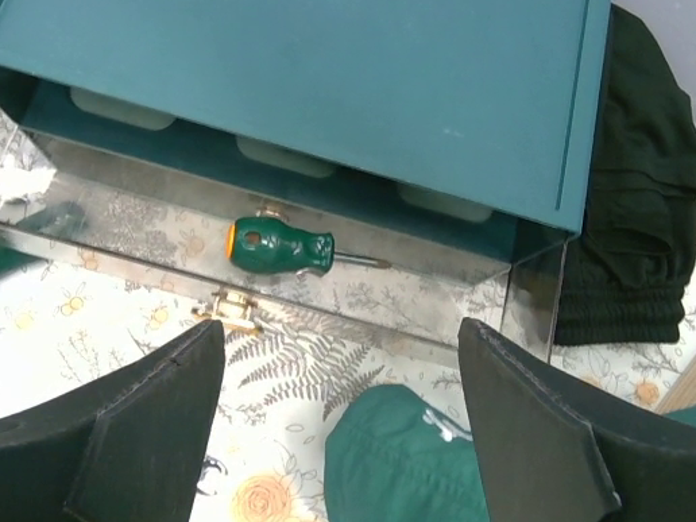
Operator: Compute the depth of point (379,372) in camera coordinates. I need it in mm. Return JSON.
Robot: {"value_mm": 403}
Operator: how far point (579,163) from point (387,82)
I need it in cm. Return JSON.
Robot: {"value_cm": 11.1}
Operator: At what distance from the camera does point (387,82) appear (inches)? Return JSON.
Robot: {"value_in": 11.1}
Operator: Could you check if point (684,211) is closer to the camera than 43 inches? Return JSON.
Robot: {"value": true}
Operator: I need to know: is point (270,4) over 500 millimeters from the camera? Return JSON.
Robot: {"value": false}
